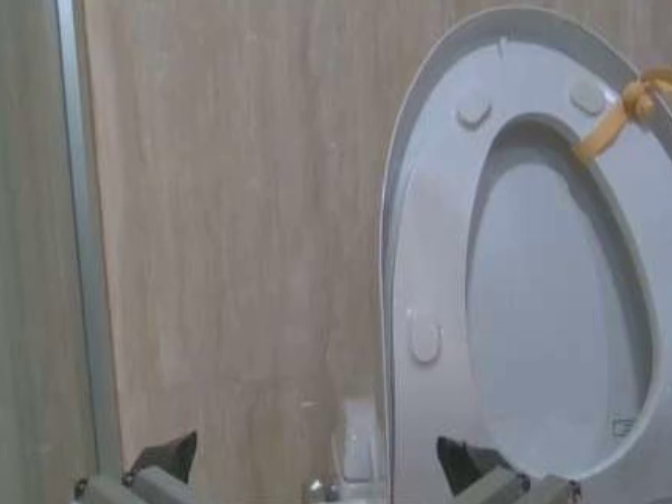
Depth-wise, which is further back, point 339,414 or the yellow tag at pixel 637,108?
point 339,414
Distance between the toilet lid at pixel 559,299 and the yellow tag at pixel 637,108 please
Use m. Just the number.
0.18
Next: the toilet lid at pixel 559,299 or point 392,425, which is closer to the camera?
point 392,425
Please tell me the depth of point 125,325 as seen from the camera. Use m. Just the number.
0.83
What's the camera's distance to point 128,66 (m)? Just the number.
0.81
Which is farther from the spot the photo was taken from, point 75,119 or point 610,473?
point 75,119
